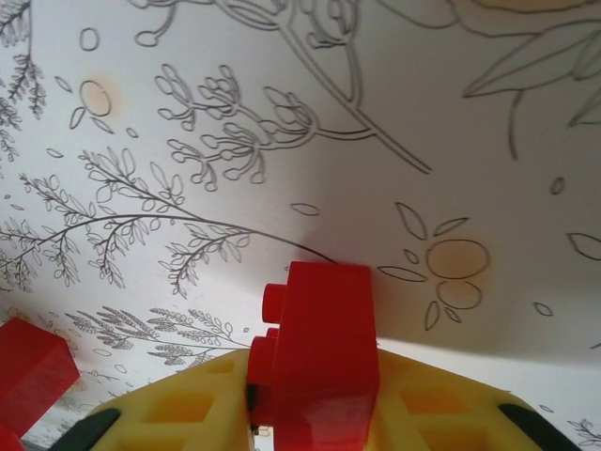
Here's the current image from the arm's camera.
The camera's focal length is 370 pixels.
the surface at <212, 283> / the surface at <70, 350> distance (centimeters): 12
range to the surface at <51, 340> (centimeters): 17
distance camera to the surface at <198, 165> (centimeters): 9
